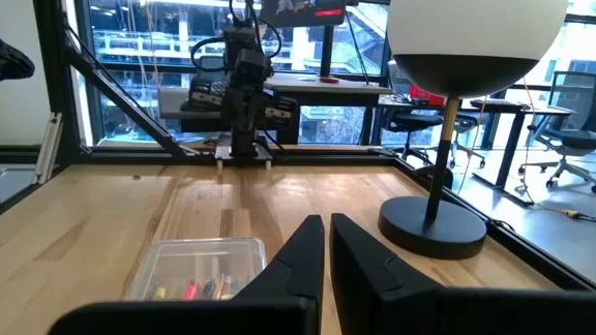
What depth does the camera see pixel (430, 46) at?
It's about 0.392 metres away.
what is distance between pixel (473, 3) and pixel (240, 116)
It comes to 0.347 metres.
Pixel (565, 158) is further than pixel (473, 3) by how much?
About 3.105 metres further away.
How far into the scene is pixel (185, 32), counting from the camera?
Maybe 3.185 metres.
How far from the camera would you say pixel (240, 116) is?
0.545 metres.
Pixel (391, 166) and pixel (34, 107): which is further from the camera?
Pixel (34, 107), I'd say.
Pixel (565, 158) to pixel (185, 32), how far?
Just about 3.998 metres.
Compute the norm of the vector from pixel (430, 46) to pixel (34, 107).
I'd say 3.580 metres.
